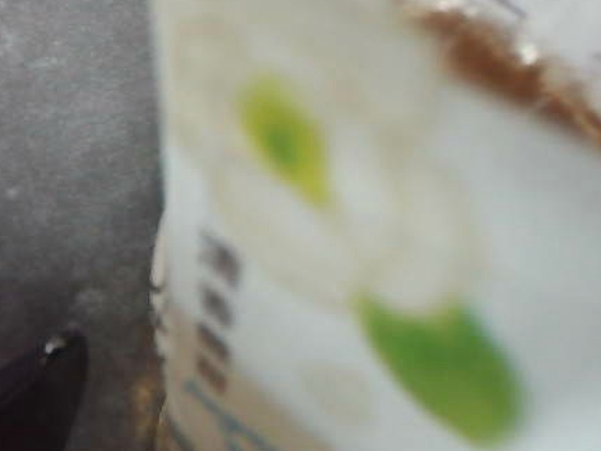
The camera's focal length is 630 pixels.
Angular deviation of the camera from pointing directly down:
31°
